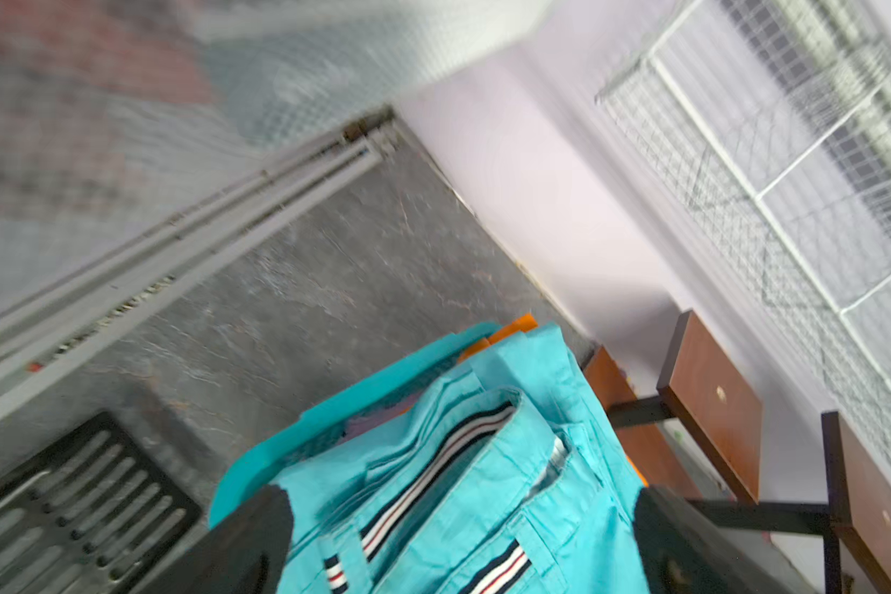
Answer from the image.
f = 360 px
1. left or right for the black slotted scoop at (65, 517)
Left
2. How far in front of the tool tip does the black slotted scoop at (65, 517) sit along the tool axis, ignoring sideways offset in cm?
Around 8.6 cm
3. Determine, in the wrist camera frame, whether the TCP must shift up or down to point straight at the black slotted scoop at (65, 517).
Down
